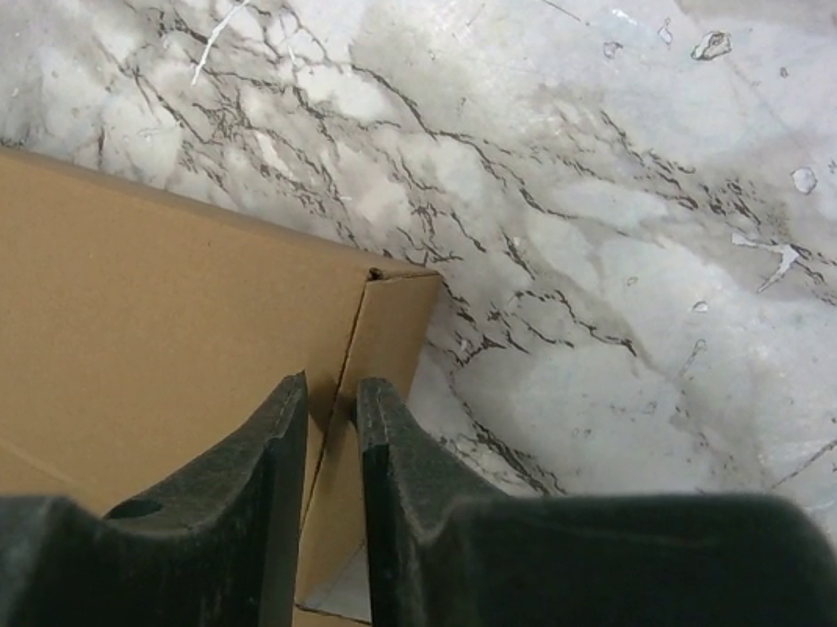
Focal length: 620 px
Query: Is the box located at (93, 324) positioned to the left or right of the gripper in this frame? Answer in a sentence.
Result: Relative to the end effector, the box located at (93, 324) falls on the left.
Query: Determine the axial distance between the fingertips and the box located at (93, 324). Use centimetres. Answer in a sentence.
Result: Depth-wise, along the approach, the box located at (93, 324) lies in front of the fingers by 3 cm.
